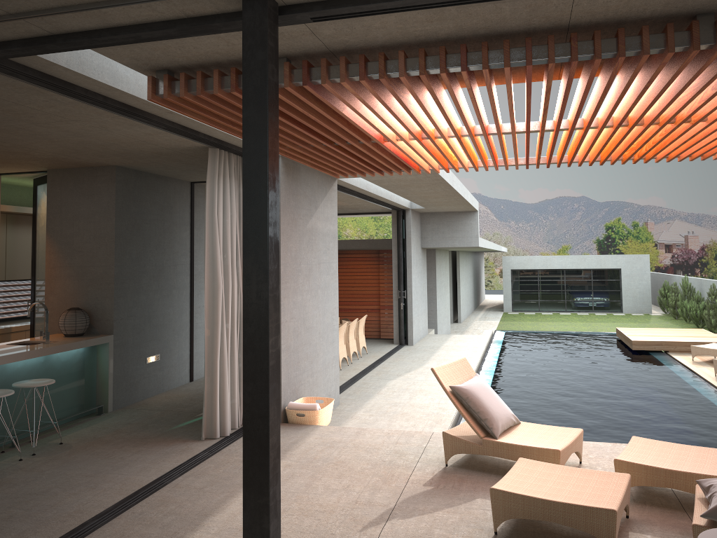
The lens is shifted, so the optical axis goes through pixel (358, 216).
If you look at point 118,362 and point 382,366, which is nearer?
point 118,362

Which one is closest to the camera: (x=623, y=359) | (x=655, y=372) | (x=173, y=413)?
(x=173, y=413)

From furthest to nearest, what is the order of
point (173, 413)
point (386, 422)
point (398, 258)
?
point (398, 258) > point (386, 422) > point (173, 413)

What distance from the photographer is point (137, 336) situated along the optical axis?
25.9ft

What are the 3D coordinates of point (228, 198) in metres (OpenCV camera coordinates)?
(-1.38, -0.20, 6.56)

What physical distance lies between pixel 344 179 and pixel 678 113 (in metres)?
5.68

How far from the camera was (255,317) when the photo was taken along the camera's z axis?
265 centimetres

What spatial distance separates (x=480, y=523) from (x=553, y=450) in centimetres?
98

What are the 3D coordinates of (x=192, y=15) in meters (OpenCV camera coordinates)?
(-0.79, -0.97, 2.97)

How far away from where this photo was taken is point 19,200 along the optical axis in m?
9.48

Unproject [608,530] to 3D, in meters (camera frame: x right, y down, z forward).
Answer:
(1.48, 1.86, 3.66)

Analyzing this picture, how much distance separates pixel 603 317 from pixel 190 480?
84.0 ft

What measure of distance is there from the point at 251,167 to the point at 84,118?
9.94 ft

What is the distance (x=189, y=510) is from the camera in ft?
14.7

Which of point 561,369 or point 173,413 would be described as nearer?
point 173,413

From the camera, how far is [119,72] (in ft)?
13.9

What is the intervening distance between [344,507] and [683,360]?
10127mm

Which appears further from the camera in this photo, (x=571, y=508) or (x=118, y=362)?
(x=118, y=362)

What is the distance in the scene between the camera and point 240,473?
5.23 meters

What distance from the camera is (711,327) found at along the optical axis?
2112cm

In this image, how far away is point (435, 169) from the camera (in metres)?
6.95

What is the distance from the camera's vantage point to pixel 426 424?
7.77m

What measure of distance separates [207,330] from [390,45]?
12.9 feet
